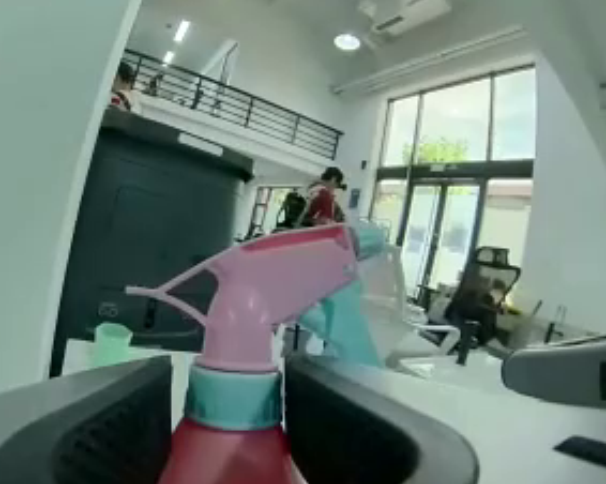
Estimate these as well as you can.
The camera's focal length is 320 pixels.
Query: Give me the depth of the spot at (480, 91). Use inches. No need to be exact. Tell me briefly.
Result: In camera coordinates, the spot at (480, 91) has a depth of 227in.
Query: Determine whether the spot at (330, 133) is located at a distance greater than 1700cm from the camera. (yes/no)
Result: No
